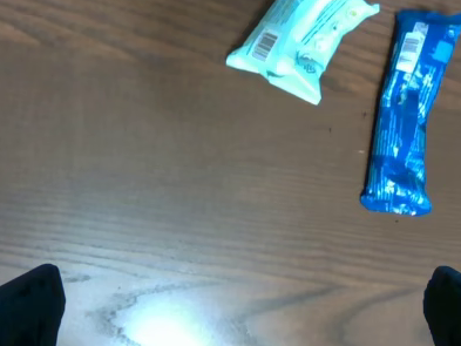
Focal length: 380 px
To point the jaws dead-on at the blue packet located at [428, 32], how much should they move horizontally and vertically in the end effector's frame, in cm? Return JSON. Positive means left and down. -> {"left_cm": -16.8, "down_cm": -1.9}
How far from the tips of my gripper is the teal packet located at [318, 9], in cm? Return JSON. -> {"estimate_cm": 27.6}
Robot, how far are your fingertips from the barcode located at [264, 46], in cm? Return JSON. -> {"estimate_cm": 24.7}
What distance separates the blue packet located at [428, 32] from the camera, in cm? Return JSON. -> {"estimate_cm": 34.2}
